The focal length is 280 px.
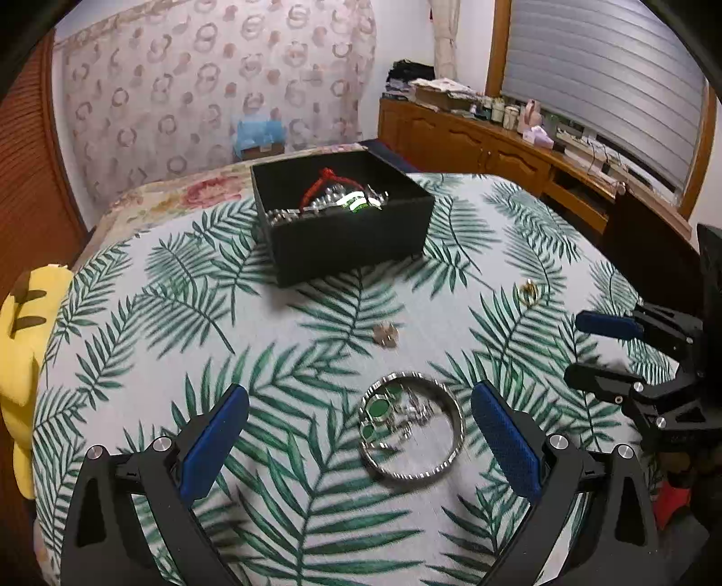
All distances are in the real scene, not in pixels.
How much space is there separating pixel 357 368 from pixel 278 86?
2121 millimetres

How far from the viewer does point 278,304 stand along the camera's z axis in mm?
194

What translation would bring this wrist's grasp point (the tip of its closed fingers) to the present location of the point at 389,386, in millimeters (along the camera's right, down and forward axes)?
(16, 10, 21)

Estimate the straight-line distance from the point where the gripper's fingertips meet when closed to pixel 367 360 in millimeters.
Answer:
38

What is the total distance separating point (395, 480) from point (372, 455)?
0.061 ft

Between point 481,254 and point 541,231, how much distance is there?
13.6 centimetres

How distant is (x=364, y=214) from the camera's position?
18.3 centimetres

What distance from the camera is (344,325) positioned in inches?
7.28

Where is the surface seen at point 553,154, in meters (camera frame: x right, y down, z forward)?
(0.952, -0.753, 0.972)

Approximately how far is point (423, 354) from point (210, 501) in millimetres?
155

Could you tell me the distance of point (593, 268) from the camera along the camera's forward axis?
0.26m

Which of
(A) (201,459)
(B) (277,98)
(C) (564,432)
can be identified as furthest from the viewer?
(B) (277,98)

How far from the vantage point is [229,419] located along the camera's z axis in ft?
0.29

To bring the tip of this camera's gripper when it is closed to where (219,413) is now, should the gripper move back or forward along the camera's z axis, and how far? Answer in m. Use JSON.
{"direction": "back", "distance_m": 0.046}

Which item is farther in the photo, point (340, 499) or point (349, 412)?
point (349, 412)

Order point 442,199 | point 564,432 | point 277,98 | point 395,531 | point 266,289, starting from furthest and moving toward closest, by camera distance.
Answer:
point 277,98 > point 442,199 > point 266,289 > point 564,432 > point 395,531

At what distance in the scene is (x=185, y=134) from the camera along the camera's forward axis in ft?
4.43

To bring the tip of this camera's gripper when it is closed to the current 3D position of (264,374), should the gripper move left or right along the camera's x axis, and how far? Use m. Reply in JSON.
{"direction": "left", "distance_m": 0.057}

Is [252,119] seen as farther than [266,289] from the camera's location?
Yes

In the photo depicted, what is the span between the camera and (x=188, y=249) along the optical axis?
0.23 m

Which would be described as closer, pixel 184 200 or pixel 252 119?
pixel 184 200

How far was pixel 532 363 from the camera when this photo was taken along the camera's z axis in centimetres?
17.0

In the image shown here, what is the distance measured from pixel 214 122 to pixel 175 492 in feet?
7.01

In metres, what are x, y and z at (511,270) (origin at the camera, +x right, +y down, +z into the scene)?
(0.144, -0.035, 0.237)

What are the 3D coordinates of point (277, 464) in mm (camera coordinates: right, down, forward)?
(-43, 81, 122)

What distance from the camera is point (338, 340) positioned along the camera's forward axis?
177 mm

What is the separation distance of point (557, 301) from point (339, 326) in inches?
8.00
